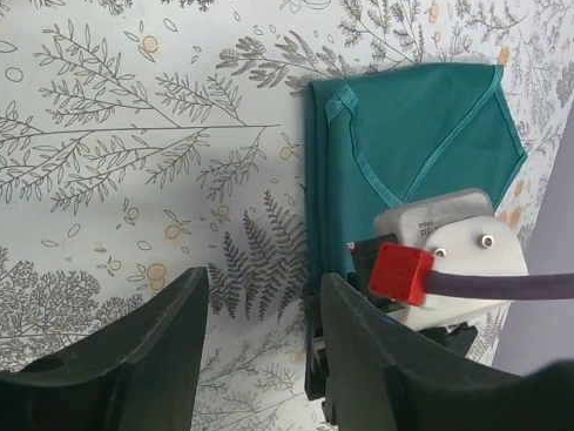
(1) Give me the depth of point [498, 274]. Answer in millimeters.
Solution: ~173 mm
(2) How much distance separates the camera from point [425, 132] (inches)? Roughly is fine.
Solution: ~15 in
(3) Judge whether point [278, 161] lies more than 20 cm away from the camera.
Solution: Yes
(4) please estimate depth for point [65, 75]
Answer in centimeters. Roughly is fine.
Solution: ~20 cm
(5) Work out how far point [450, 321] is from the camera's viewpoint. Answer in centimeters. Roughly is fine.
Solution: ~19 cm
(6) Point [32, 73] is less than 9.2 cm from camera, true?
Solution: No
